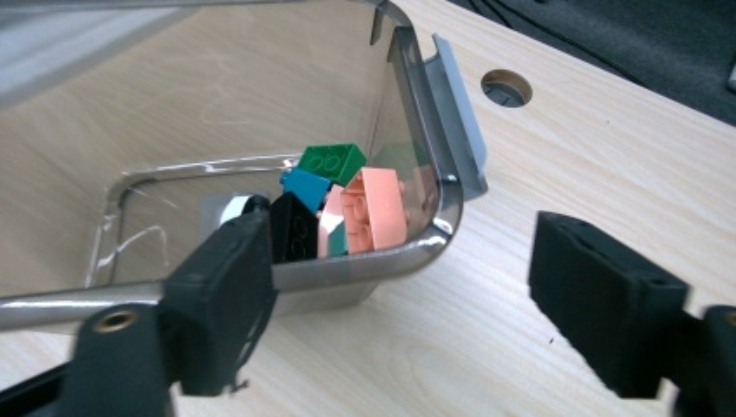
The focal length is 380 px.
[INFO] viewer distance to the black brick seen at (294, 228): 21.7 centimetres
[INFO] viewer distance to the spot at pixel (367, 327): 25.0 centimetres
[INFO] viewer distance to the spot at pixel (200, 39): 21.3 centimetres
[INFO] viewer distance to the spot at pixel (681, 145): 34.3 centimetres
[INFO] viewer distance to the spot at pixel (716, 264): 28.8 centimetres
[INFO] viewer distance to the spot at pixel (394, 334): 25.0 centimetres
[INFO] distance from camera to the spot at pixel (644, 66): 134.8 centimetres
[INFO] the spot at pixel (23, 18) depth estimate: 18.7 centimetres
